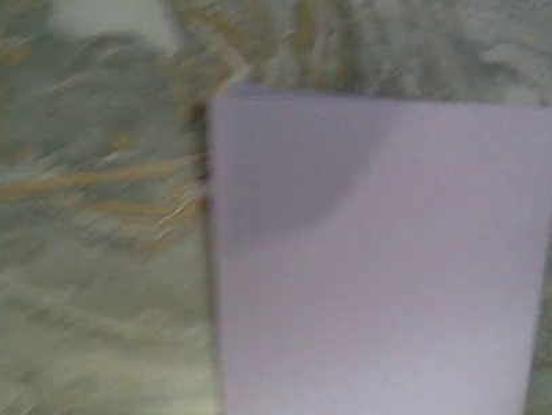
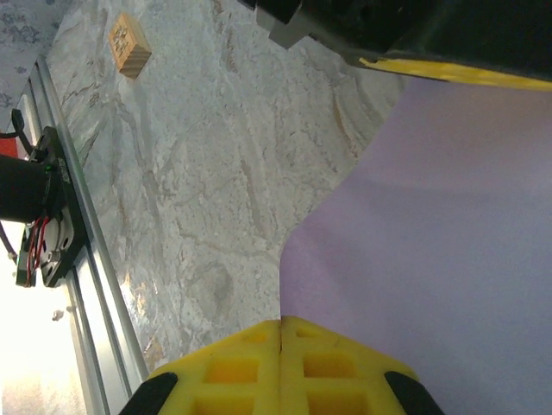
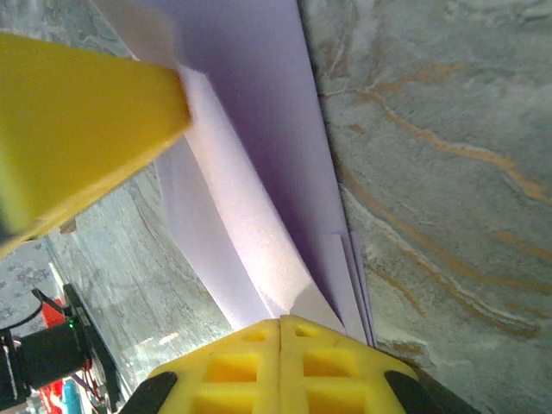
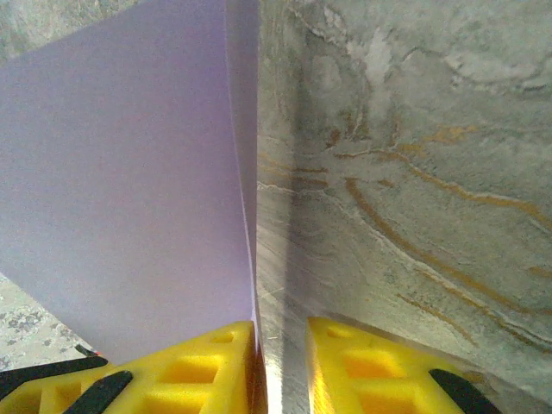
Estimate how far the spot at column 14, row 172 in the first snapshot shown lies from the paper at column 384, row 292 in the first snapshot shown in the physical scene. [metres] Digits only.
0.093
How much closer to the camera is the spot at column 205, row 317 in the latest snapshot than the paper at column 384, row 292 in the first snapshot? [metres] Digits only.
0.021
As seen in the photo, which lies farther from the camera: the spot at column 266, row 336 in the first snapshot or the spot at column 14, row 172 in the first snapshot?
spot at column 266, row 336 in the first snapshot
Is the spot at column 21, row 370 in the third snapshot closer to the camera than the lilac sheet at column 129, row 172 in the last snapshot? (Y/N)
N
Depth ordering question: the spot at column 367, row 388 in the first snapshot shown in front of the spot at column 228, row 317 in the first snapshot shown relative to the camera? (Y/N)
N
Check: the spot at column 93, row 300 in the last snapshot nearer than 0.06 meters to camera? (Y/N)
N
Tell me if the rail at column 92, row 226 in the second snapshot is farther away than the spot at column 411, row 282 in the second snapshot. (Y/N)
Y
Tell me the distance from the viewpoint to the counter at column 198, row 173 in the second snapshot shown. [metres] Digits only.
0.205
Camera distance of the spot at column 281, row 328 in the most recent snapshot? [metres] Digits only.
0.125
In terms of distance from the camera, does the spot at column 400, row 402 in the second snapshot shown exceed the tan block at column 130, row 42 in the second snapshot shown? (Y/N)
N
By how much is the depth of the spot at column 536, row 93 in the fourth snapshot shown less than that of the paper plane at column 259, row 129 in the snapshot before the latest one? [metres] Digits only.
0.034
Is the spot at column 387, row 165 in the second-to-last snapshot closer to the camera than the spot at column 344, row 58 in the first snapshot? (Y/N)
Y
